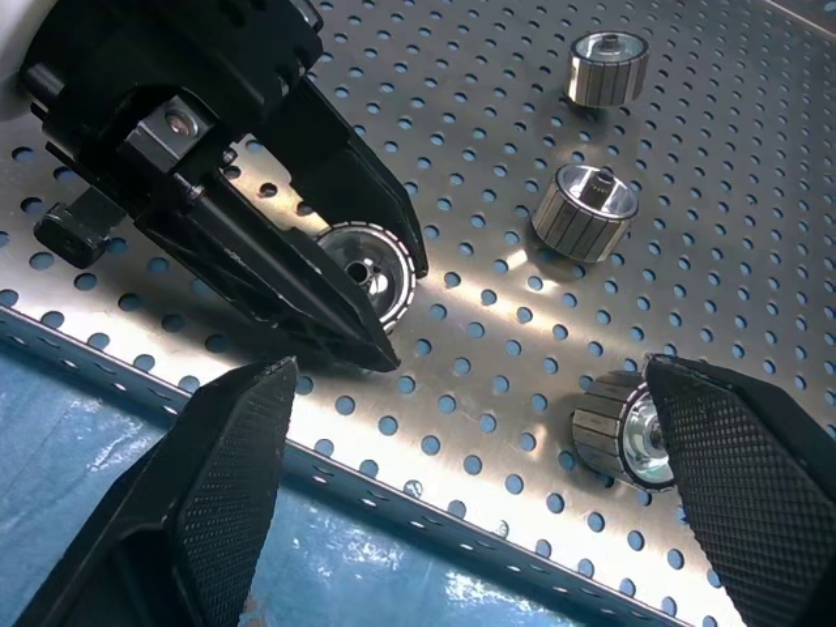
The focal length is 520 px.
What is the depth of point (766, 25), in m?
0.355
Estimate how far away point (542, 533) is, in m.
0.166
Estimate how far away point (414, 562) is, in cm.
16.7
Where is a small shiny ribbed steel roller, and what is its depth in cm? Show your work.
Position in the image: (588, 209)
Endpoints: (561, 252), (608, 172)
Span in the image = sqrt((608 - 561)**2 + (252 - 172)**2) = 93 px
Actual span ~ 3.7 cm
Distance = focal length * actual span / span in the image = 520 * 3.7 / 93 = 20.7 cm
